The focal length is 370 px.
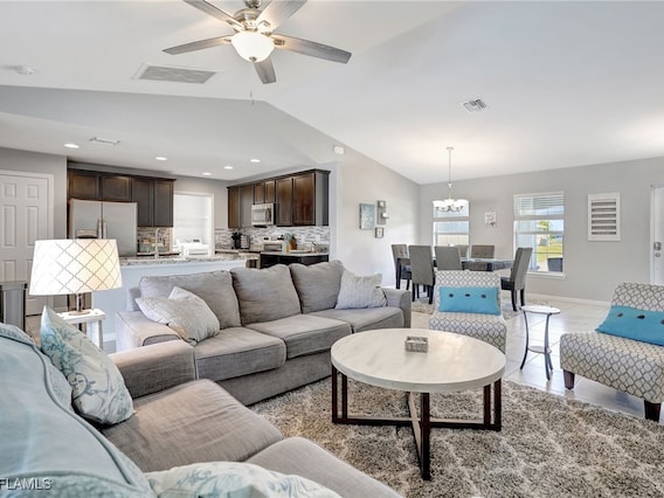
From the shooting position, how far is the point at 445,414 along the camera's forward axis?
2372 mm

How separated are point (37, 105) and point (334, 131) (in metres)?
3.87

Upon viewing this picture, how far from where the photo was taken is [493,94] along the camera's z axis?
14.6 feet

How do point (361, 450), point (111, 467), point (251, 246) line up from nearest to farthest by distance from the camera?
1. point (111, 467)
2. point (361, 450)
3. point (251, 246)

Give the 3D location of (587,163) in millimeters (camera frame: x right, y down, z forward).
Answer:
(4273, -1435, 6082)

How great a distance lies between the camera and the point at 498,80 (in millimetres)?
4131

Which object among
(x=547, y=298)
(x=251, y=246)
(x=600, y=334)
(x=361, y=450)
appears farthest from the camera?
(x=251, y=246)

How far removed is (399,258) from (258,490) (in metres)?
6.52

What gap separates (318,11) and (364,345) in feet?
7.83

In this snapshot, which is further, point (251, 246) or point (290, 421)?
point (251, 246)

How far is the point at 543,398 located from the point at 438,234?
5.97 metres

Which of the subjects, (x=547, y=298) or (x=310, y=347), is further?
(x=547, y=298)

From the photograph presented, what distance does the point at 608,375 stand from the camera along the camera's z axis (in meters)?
2.44

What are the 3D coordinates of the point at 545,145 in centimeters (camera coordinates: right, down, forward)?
(331, -160, 567)

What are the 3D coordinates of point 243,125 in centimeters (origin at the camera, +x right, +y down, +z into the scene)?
(-126, -177, 540)

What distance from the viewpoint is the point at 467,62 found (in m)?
3.89

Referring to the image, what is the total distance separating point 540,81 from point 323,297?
337 centimetres

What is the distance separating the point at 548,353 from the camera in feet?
9.94

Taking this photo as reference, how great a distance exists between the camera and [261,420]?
157 centimetres

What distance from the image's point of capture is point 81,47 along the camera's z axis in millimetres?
2948

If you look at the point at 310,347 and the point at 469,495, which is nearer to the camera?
the point at 469,495

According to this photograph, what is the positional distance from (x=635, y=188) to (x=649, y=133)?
116 centimetres

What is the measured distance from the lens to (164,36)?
2.89m
